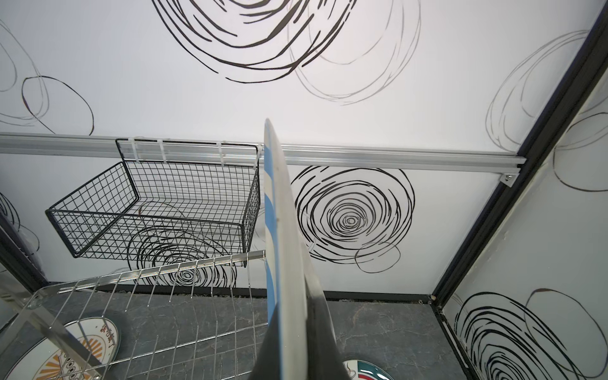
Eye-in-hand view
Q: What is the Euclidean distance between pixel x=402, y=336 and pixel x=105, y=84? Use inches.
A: The distance separating pixel x=402, y=336 and pixel x=105, y=84 is roughly 32.5 inches.
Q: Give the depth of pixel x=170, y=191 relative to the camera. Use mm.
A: In camera coordinates, pixel x=170, y=191 has a depth of 461 millimeters.
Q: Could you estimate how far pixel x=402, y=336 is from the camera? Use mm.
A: In this image, the depth of pixel x=402, y=336 is roughly 541 millimeters.
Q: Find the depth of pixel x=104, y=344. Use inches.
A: The z-distance from the camera to pixel x=104, y=344 is 19.4 inches.
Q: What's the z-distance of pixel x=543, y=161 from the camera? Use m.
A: In camera coordinates, pixel x=543, y=161 has a depth of 0.400 meters.
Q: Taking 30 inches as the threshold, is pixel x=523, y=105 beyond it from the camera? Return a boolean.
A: false
